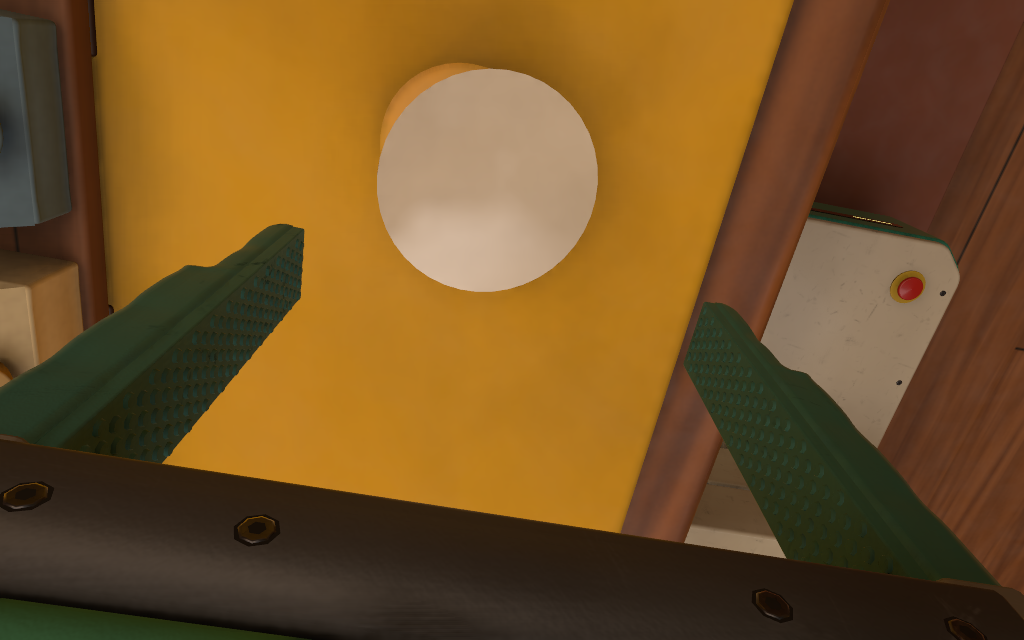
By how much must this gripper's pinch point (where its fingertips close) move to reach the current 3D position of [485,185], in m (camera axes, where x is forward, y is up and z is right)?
(0.008, 0.039, -0.006)

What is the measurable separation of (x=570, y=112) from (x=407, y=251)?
0.236 ft

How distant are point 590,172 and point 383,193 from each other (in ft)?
0.23

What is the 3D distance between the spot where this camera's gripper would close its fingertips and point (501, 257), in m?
0.03

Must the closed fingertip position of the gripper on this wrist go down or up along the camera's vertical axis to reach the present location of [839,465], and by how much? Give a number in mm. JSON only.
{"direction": "down", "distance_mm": 36}

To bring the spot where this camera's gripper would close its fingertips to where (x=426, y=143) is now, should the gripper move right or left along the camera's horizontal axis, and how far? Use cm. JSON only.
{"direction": "left", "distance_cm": 2.4}

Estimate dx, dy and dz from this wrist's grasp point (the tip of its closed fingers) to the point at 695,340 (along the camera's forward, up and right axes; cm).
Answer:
(0.1, -1.4, 6.3)

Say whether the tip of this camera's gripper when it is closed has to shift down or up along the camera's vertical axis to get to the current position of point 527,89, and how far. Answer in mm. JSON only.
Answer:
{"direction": "up", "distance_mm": 67}

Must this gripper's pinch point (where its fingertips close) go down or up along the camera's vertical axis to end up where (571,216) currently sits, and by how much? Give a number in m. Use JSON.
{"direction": "up", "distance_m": 0.030}

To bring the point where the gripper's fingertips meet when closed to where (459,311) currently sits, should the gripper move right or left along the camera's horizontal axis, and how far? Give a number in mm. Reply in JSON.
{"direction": "left", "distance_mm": 22}

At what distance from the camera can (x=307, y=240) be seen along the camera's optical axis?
0.973 ft

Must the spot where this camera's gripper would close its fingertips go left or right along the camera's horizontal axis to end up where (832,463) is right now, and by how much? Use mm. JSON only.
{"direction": "right", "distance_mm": 67}

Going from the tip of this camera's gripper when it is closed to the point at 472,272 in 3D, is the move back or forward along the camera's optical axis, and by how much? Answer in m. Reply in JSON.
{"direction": "forward", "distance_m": 0.020}

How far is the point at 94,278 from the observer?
290 mm

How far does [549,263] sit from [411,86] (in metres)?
0.09

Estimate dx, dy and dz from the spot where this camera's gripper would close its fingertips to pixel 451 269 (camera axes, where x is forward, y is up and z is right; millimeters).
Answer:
(18, 11, -18)

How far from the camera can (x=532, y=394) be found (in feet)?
1.08

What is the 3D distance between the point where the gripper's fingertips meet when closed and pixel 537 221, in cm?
3.5

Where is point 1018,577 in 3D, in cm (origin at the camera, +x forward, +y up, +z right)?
(138.7, -56.0, 110.2)

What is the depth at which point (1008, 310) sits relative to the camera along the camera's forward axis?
3.728 ft
